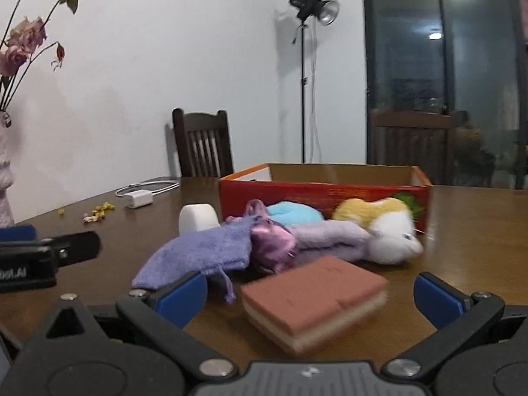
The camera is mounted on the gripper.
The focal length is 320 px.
Q: As seen in the photo, which lies farther from the camera: the shiny purple satin bag at pixel column 272, row 244 or the pink-and-cream layered sponge block at pixel column 315, row 302?
A: shiny purple satin bag
Q: Please, the length of the pink-and-cream layered sponge block at pixel column 315, row 302? Use inches.
A: 4.4
